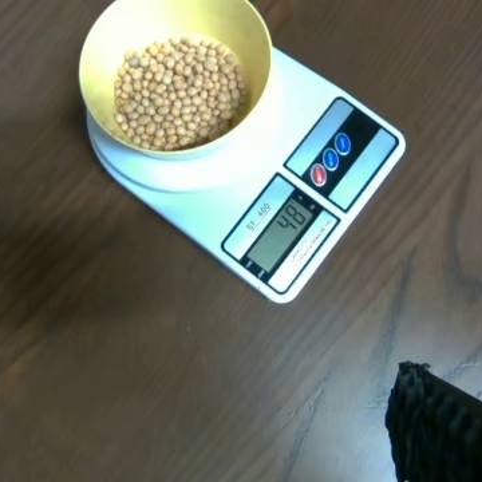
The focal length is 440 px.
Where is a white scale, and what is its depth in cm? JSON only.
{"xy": [264, 200], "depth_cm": 30.3}
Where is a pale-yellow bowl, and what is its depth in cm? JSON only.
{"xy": [139, 22], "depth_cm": 29.2}
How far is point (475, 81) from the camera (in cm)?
32.6
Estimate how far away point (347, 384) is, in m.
0.291
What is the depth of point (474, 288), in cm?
29.5
